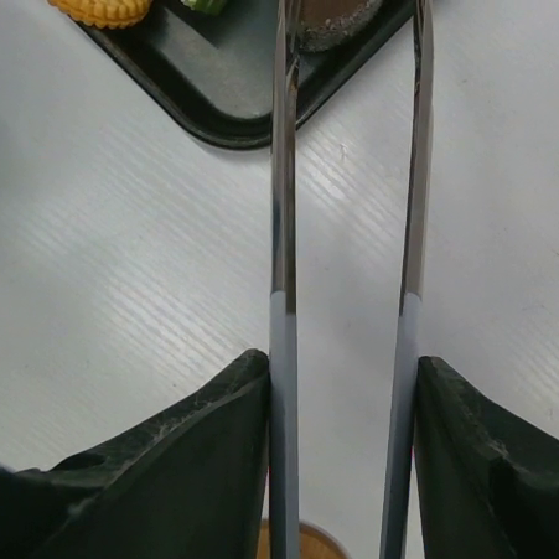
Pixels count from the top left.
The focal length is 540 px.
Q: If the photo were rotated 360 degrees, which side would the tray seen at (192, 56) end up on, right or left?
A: Left
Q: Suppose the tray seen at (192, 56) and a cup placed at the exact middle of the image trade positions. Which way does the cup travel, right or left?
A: Left
